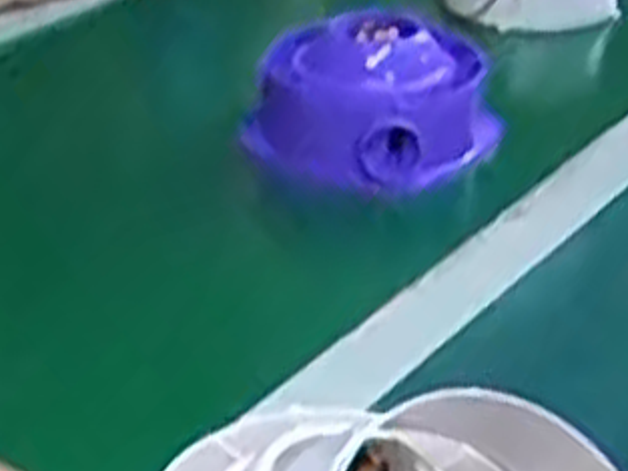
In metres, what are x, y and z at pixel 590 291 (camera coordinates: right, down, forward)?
(0.125, 0.025, 0.688)

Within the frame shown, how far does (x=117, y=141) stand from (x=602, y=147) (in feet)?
1.83

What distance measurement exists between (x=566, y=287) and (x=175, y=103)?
0.68 m

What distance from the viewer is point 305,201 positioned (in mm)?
911

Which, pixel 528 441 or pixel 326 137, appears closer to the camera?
pixel 528 441

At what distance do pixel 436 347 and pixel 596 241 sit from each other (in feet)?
0.34

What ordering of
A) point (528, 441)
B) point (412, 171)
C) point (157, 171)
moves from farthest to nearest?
point (157, 171) > point (412, 171) > point (528, 441)

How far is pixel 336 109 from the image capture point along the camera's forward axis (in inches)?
33.52

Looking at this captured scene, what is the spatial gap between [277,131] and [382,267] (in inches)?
4.20

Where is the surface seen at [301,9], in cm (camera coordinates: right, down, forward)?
(-1.1, -20.4, 138.8)

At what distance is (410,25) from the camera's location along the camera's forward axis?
0.88 meters

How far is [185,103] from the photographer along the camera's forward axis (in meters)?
1.31

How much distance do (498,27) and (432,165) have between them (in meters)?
0.27

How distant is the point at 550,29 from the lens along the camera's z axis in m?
1.08

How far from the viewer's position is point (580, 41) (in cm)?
108.4

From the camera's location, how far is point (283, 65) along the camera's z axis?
87.5 cm

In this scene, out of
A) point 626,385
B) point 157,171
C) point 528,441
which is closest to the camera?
point 528,441

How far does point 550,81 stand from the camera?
1.10 metres

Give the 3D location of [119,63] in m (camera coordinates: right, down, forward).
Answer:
(-0.162, -0.143, 1.274)

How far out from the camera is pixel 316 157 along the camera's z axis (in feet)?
2.89

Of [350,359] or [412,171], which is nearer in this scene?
[350,359]

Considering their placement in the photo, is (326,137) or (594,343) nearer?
(594,343)

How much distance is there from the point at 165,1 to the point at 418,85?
43.3cm
